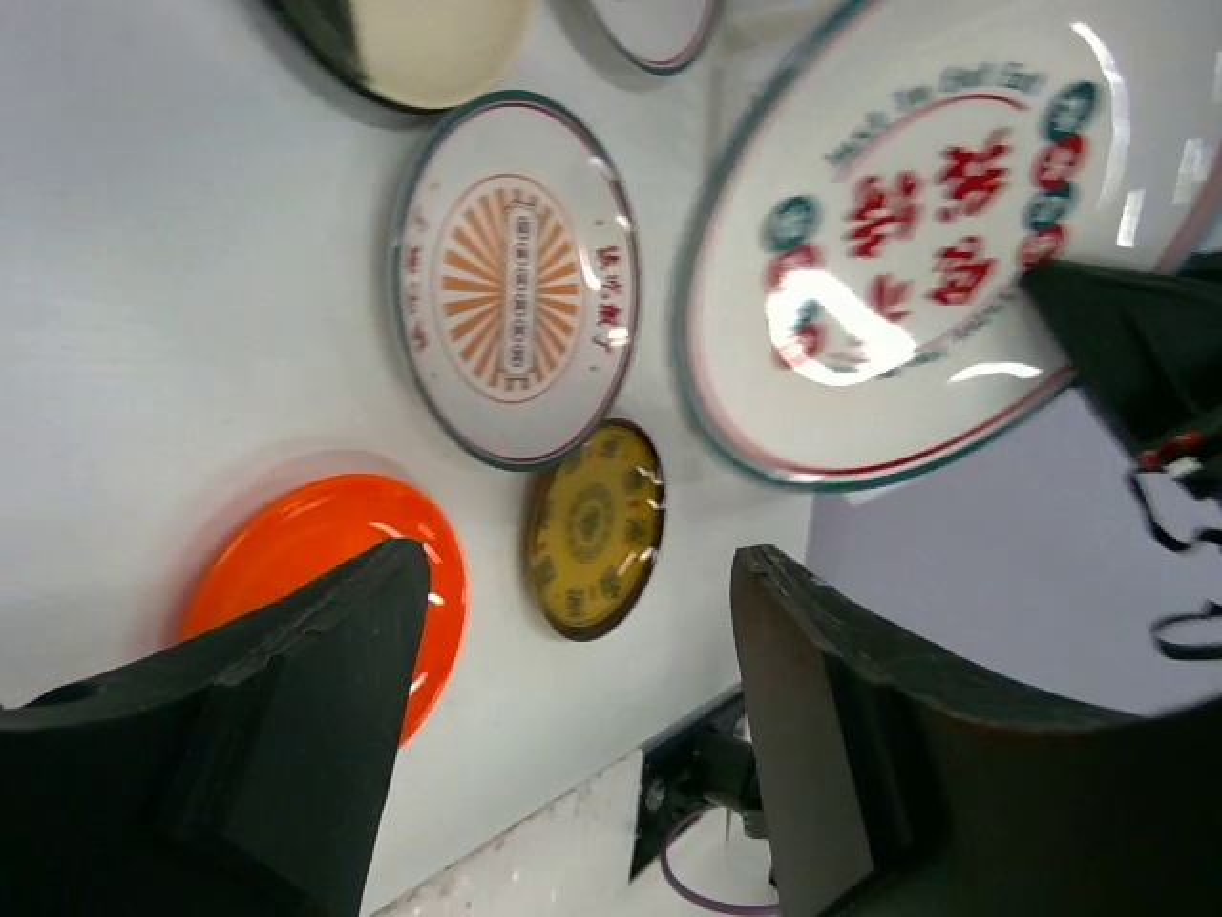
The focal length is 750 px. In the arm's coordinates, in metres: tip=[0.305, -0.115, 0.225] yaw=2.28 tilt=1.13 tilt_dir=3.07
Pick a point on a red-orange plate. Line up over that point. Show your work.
Red-orange plate: at (337, 516)
Where the gripper would land: (109, 456)
Gap right in the image ≈ 0.083 m
Gap up in the image ≈ -0.037 m
Image right, in the arm's axes = (cos(yaw), sin(yaw)) = (cos(2.28), sin(2.28)) = (-0.651, 0.759)
Image up, in the arm's axes = (-sin(yaw), cos(yaw)) = (-0.759, -0.651)
Move = gap right * image right + gap up * image up = 0.083 * (-0.651, 0.759) + (-0.037) * (-0.759, -0.651) = (-0.026, 0.087) m
New position = tip + move = (0.305, -0.115) + (-0.026, 0.087) = (0.279, -0.028) m
Length of the move = sqrt((-0.026)^2 + 0.087^2) = 0.091 m
Lined up to begin with (within 0.02 m)? 0.091 >= 0.02, so no
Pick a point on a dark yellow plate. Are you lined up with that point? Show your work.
Dark yellow plate: at (600, 505)
Where the gripper would land: (109, 456)
Gap right in the image ≈ 0.294 m
Gap up in the image ≈ -0.073 m
Image right, in the arm's axes = (cos(yaw), sin(yaw)) = (cos(2.28), sin(2.28)) = (-0.651, 0.759)
Image up, in the arm's axes = (-sin(yaw), cos(yaw)) = (-0.759, -0.651)
Move = gap right * image right + gap up * image up = 0.294 * (-0.651, 0.759) + (-0.073) * (-0.759, -0.651) = (-0.136, 0.271) m
New position = tip + move = (0.305, -0.115) + (-0.136, 0.271) = (0.169, 0.156) m
Length of the move = sqrt((-0.136)^2 + 0.271^2) = 0.303 m
Lined up (within 0.02 m)? 0.303 >= 0.02, so no
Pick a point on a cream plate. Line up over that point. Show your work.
Cream plate: at (516, 277)
Where the gripper would land: (109, 456)
Gap right in the image ≈ 0.209 m
Gap up in the image ≈ 0.072 m
Image right, in the arm's axes = (cos(yaw), sin(yaw)) = (cos(2.28), sin(2.28)) = (-0.651, 0.759)
Image up, in the arm's axes = (-sin(yaw), cos(yaw)) = (-0.759, -0.651)
Move = gap right * image right + gap up * image up = 0.209 * (-0.651, 0.759) + 0.072 * (-0.759, -0.651) = (-0.191, 0.112) m
New position = tip + move = (0.305, -0.115) + (-0.191, 0.112) = (0.114, -0.003) m
Length of the move = sqrt((-0.191)^2 + 0.112^2) = 0.221 m
Lined up to begin with (within 0.02 m)? 0.221 >= 0.02, so no
